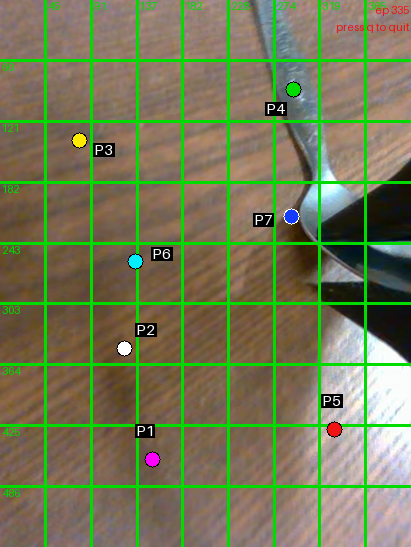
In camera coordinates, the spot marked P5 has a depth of nine centimetres.
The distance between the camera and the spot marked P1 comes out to eight centimetres.
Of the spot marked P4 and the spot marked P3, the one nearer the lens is the spot marked P3.
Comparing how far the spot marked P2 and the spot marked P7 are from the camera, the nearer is the spot marked P2.
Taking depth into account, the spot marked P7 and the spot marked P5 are six centimetres apart.
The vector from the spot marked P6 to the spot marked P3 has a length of four centimetres.
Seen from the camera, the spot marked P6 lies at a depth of nine centimetres.
